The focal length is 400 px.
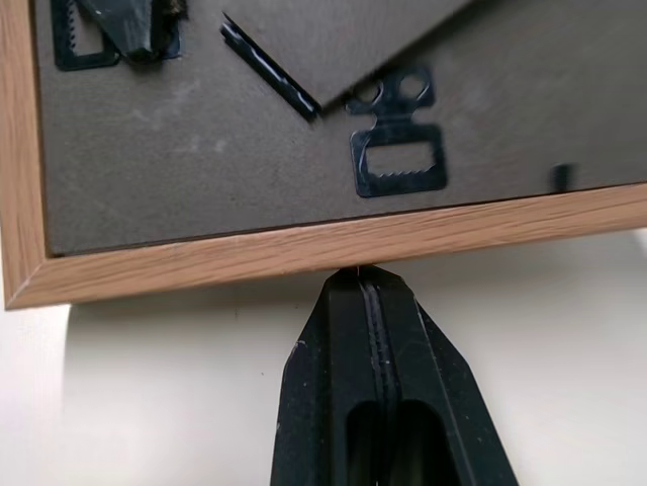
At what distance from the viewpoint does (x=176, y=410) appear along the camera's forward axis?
10.5 cm

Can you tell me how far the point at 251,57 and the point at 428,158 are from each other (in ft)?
0.160

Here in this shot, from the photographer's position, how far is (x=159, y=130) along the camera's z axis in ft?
0.312

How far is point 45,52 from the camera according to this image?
0.097m

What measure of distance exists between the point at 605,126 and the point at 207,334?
0.115 meters

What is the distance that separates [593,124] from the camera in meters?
0.097

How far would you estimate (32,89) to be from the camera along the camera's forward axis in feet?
0.310

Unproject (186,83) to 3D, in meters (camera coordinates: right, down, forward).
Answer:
(-0.032, -0.039, 0.096)

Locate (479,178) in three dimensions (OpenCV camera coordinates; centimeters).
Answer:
(3.8, -1.5, 9.4)

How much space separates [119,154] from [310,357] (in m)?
0.067

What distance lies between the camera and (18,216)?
0.292 ft

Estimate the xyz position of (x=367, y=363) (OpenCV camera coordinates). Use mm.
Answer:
(8, 19, 64)

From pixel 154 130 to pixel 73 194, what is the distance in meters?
0.024

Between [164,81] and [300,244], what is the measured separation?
53 millimetres

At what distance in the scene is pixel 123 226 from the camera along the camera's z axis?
91 mm

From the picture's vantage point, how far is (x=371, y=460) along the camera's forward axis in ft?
0.207

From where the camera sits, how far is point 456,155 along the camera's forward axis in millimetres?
95

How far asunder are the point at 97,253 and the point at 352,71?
7.2 cm
